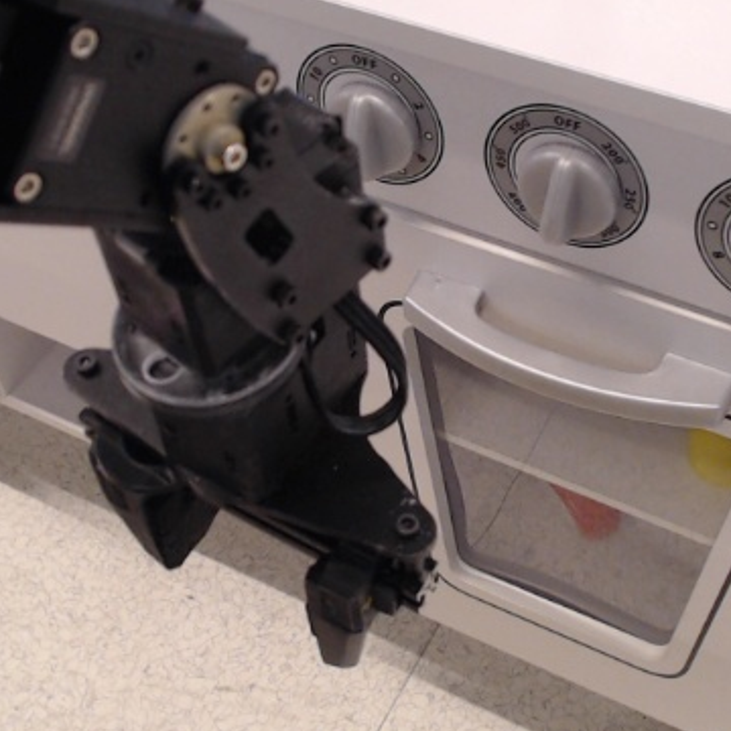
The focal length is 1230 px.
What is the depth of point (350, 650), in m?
0.306
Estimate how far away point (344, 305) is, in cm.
27.4
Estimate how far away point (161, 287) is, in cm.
22.6
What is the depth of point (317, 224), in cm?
22.5
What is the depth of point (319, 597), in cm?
28.7
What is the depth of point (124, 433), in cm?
30.5
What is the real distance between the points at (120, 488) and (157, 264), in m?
0.106
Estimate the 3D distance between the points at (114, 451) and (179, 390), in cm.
7.1
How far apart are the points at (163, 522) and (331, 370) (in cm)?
7.7
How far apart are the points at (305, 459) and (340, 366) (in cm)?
2.3
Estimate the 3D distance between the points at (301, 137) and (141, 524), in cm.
13.1
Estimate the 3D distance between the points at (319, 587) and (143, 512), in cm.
5.8
